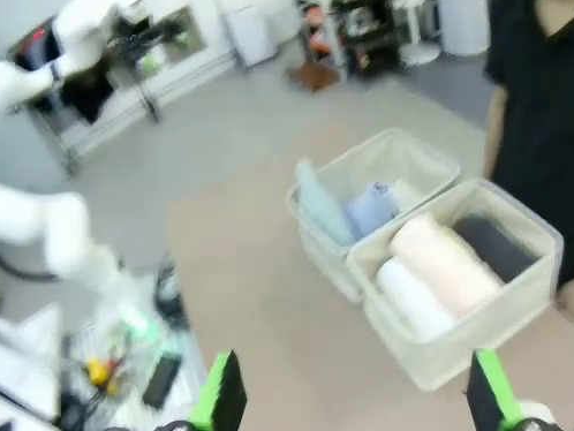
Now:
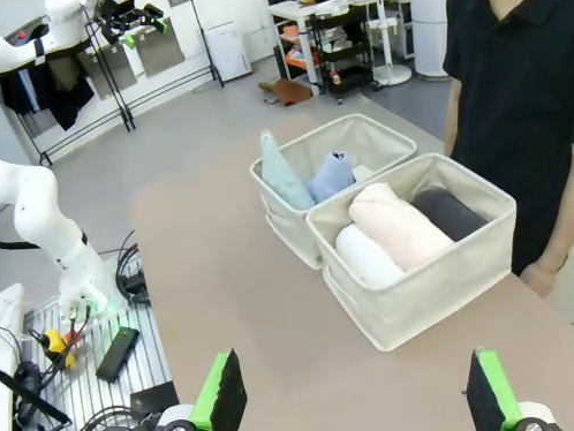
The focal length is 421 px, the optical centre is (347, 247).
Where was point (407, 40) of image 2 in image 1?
[433, 17]
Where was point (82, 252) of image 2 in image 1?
[118, 281]
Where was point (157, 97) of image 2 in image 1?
[181, 85]
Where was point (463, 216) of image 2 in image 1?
[508, 249]
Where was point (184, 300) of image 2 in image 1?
[227, 331]
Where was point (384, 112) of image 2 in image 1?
[414, 98]
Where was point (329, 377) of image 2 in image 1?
[375, 416]
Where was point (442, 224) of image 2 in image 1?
[486, 255]
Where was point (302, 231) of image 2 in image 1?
[343, 267]
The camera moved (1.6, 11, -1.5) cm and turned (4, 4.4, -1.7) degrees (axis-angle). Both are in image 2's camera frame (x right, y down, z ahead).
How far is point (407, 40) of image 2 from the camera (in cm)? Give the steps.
In image 1: (433, 17)
Lens distortion: too large to triangulate
Depth ≈ 334.8 cm
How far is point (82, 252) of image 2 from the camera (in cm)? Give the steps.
In image 1: (118, 281)
Lens distortion: too large to triangulate
Depth ≈ 91.2 cm
